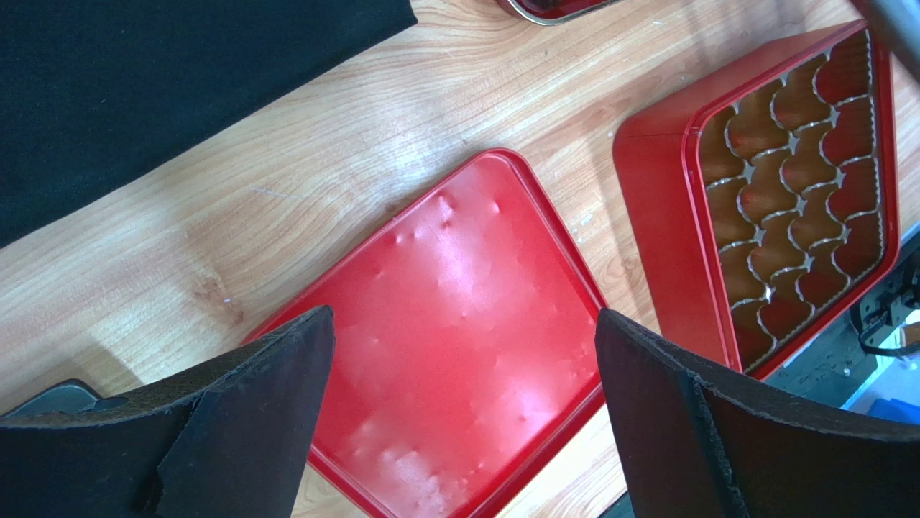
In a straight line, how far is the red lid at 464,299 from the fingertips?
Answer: 11.5 centimeters
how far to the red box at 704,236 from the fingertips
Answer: 17.8 centimeters
